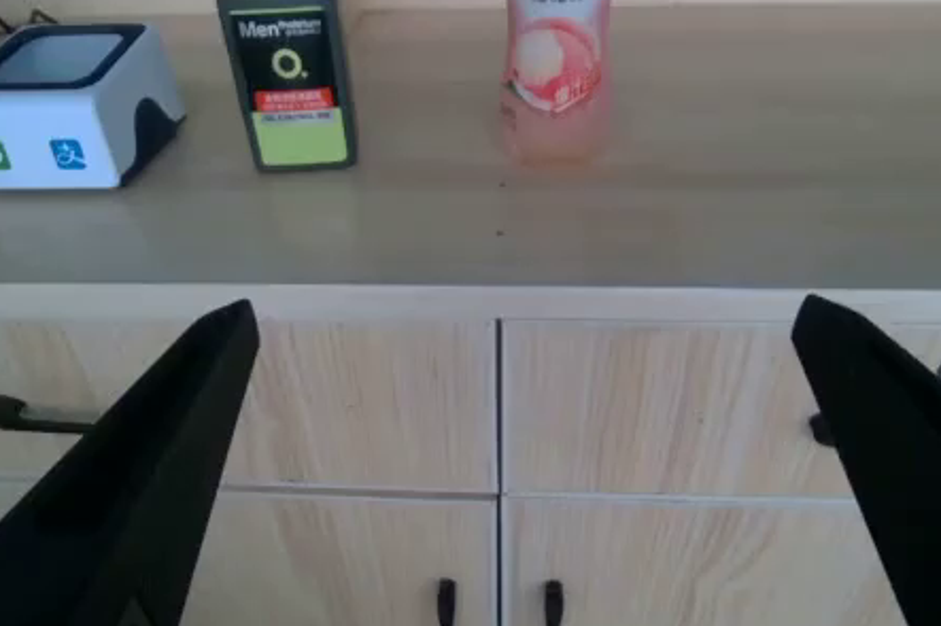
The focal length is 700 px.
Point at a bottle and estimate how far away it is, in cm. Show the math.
Location: (555, 83)
Edge pixels: (507, 62), (604, 65)
Apparent size = sqrt((604 - 507)^2 + (65 - 62)^2) = 97 px
True size: about 5.1 cm
Depth = focal length * true size / apparent size = 700 * 5.1 / 97 = 36.8 cm
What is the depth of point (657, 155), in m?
0.423
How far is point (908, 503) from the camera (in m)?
0.089
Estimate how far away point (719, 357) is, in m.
0.332
